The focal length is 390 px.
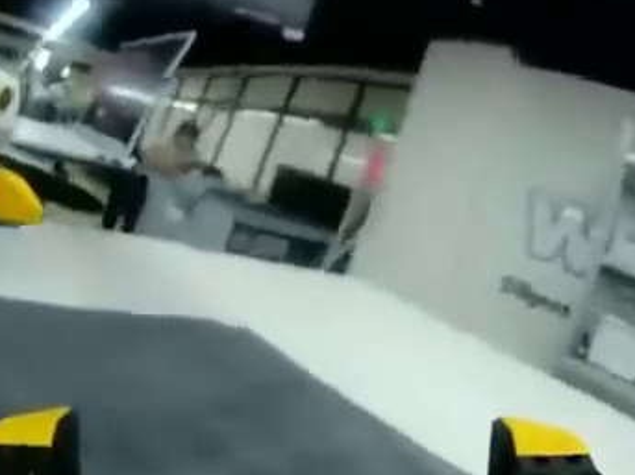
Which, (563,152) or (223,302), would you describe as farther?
(563,152)

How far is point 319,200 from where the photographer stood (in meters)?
3.746

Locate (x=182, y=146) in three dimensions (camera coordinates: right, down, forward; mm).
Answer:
(-1124, -772, 3110)

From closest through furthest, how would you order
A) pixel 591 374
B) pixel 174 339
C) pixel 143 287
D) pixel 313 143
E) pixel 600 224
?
pixel 174 339 < pixel 143 287 < pixel 591 374 < pixel 600 224 < pixel 313 143

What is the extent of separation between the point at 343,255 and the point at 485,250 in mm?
1096

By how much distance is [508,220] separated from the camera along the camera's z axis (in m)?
2.547

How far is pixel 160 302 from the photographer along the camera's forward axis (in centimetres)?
42.5

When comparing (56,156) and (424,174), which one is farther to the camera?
(424,174)

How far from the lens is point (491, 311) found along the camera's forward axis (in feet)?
8.264

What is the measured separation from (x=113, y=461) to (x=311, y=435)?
14.5 cm

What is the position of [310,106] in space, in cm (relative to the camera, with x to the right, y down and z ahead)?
(-6.5, -155.2, 447.0)

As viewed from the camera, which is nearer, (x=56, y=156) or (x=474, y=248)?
(x=56, y=156)

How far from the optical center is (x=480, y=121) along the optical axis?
272.1 centimetres

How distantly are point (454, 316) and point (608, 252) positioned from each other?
125.2cm

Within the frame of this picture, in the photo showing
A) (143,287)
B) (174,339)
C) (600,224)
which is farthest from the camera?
(600,224)

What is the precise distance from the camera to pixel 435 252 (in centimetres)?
279.8

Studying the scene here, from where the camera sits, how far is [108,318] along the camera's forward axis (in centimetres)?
30.5

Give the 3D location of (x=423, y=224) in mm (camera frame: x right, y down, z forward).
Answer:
(790, -97, 2867)

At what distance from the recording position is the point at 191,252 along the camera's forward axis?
73.0 cm

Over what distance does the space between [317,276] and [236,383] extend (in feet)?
2.322

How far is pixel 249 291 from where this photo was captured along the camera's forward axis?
0.621 m

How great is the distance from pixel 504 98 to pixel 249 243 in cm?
217.7

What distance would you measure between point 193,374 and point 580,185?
2800 mm
